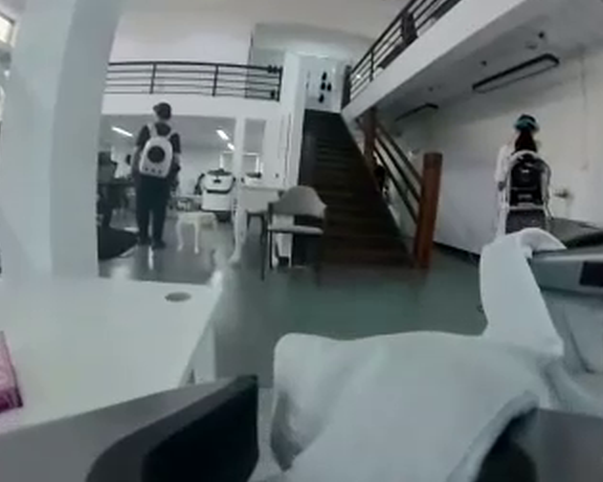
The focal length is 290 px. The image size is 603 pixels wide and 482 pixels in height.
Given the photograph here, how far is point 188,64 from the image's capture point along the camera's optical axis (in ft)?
18.516

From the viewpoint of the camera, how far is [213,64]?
5.776 m

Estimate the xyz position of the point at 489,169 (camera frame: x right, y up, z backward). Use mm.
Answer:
(2612, 1007, -3505)

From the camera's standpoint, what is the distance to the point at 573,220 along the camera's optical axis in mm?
2242

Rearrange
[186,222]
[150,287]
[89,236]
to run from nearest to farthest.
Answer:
1. [150,287]
2. [89,236]
3. [186,222]

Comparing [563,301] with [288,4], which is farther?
[288,4]

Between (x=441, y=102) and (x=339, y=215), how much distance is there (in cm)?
291.8

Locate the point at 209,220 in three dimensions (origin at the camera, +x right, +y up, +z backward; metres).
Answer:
(-1.023, 0.223, -3.138)

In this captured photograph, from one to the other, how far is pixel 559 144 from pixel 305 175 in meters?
2.789

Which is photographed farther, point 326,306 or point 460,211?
point 460,211

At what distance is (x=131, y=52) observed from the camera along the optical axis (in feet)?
17.418

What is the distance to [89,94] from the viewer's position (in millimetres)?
730

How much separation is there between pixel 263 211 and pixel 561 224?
3.094 metres

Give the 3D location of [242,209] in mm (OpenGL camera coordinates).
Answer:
(-550, 292, -2630)

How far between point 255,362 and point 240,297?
0.736 metres

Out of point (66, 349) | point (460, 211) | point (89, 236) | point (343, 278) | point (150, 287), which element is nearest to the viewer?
point (66, 349)

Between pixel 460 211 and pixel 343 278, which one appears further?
pixel 460 211

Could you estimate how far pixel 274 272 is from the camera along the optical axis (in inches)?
100.37

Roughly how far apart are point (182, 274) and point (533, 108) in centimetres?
417.7

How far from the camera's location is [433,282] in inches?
102.56

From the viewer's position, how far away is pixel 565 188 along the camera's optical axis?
232.7 centimetres

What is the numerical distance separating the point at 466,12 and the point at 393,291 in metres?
2.703

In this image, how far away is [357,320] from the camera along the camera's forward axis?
5.618 ft
